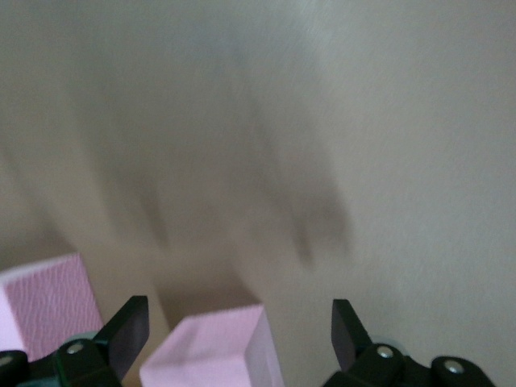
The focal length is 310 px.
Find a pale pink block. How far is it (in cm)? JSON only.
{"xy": [221, 348], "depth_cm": 16.6}
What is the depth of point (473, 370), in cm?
9.5
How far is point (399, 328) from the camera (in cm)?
19.4
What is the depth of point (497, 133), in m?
0.17
